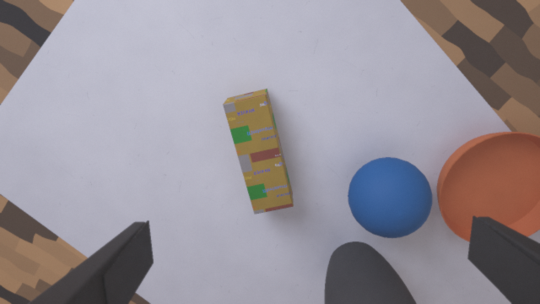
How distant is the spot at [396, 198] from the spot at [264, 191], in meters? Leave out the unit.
0.106

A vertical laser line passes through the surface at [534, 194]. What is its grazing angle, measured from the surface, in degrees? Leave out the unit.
90

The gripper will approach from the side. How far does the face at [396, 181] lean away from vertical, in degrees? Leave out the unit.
42

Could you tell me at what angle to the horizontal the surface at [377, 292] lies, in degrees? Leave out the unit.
89

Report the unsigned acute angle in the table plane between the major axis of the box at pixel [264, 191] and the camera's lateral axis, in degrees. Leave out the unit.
76

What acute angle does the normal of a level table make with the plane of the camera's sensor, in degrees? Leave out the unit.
71

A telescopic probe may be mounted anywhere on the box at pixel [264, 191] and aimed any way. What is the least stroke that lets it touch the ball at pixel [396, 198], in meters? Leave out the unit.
0.047

